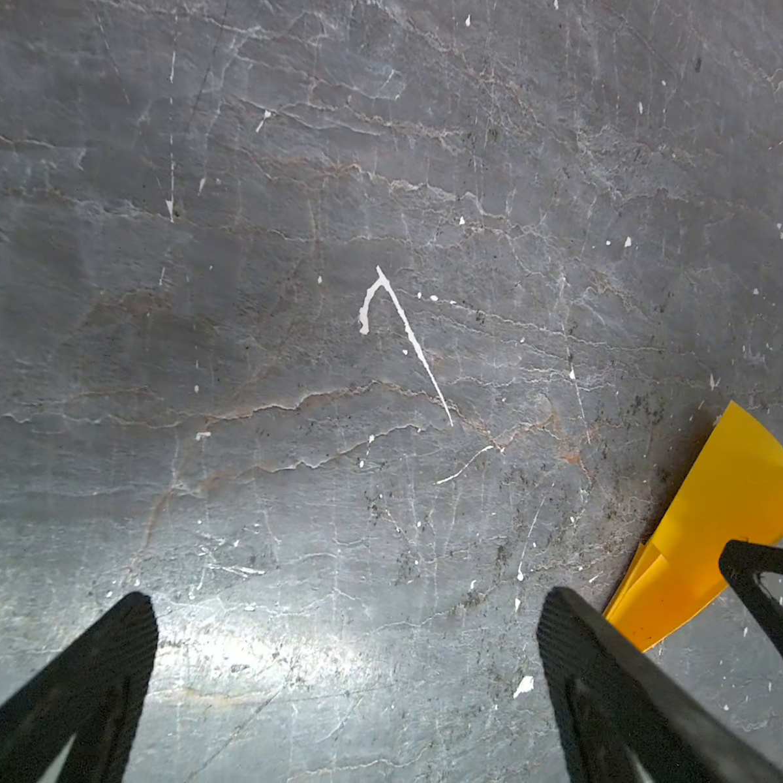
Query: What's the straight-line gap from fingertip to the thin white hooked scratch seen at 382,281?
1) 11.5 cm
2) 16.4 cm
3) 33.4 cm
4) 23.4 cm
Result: 1)
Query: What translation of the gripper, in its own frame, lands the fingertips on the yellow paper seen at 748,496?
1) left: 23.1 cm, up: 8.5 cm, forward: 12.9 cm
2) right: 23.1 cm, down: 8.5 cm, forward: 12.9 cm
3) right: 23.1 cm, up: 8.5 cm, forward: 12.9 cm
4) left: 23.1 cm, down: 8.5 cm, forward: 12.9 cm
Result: 2)
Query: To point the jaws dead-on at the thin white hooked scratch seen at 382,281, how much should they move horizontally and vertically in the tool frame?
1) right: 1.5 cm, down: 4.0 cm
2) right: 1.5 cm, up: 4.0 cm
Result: 2)
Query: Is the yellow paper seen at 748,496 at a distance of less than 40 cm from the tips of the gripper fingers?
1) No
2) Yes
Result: 2)
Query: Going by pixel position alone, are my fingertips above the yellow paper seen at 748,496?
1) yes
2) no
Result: 2)
